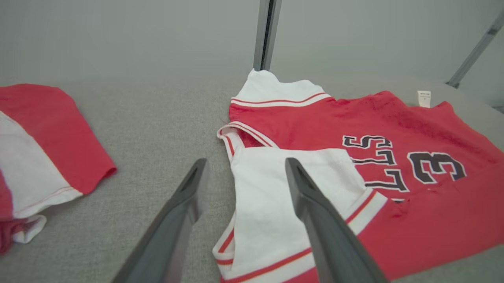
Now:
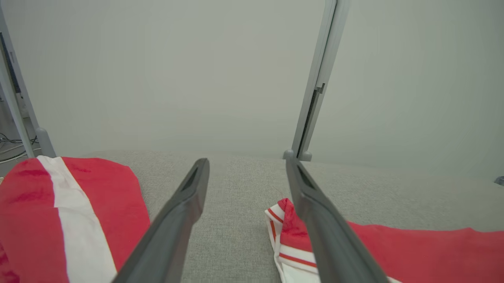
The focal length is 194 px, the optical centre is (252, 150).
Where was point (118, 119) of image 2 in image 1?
[46, 55]
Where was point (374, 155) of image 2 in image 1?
[335, 70]
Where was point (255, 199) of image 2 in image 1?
[208, 105]
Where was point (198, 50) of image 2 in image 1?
out of view
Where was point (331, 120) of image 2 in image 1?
[292, 32]
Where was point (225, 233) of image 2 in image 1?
[177, 134]
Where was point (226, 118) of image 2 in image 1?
[175, 39]
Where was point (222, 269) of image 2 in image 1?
[175, 161]
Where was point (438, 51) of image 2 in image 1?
out of view
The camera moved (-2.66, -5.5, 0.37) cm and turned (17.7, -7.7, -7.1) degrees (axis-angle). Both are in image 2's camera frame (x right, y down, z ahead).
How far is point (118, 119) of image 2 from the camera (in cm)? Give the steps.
In image 1: (46, 55)
Lens distortion: too large to triangulate
Depth ≈ 69.0 cm
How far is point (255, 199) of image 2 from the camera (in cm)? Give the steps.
In image 1: (208, 105)
Lens distortion: small
Corrected for the turn = (208, 105) rotated by (-17.7, 7.7, 7.1) degrees = (238, 163)
Shift in y = 163 − 199 = -36 px
Pixels from centre = 163 − 150 = 13 px
Depth = (focal length × move down − pixels from centre × move ahead) ÷ shift = (194 × (-5.5) − 13 × 0.37) ÷ (-36) = (-1067 − 4.81) ÷ (-36) = -1071.81 ÷ (-36) = 29.8 cm
